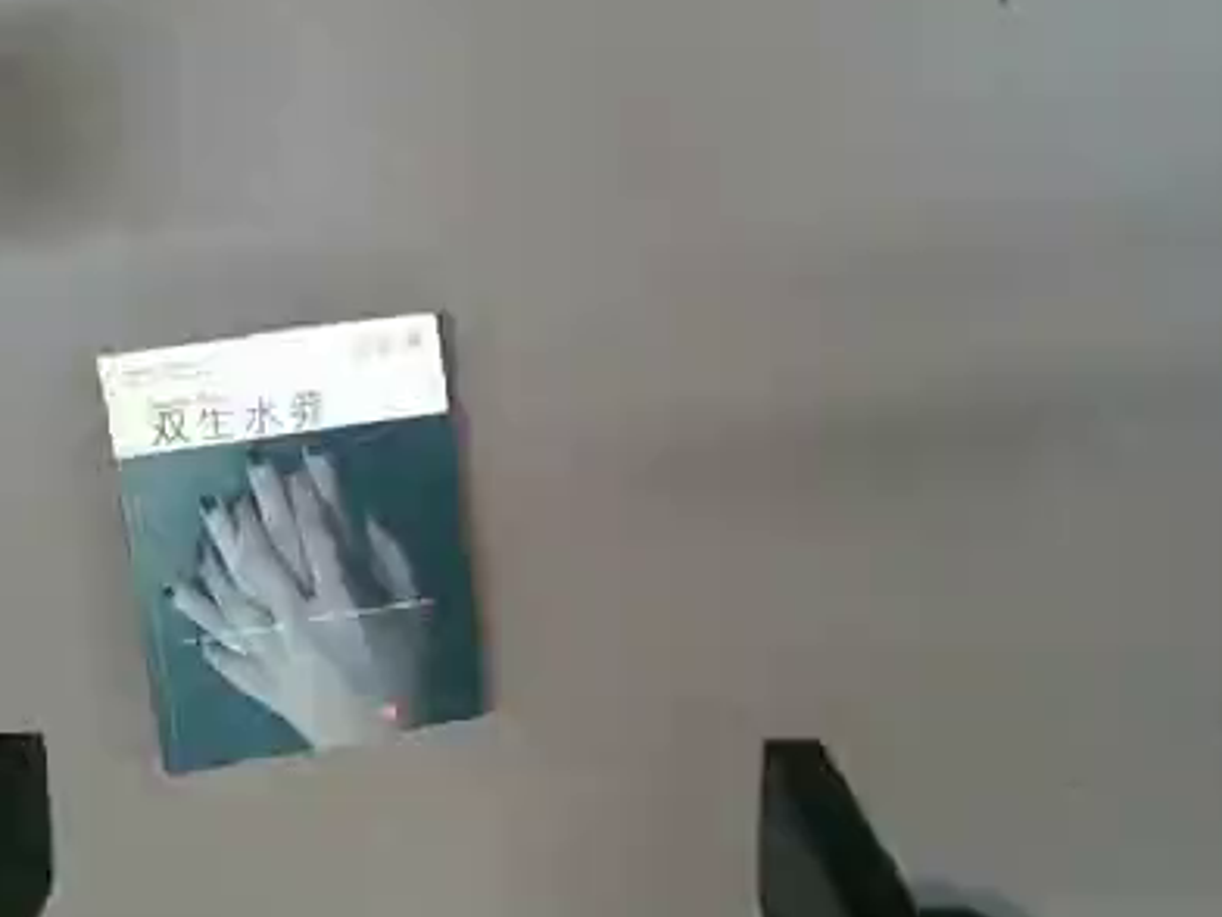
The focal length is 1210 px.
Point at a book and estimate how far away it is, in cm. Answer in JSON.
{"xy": [288, 456], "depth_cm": 59.3}
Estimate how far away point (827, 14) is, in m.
0.581
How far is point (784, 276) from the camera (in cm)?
59.9
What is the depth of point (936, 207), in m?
0.592
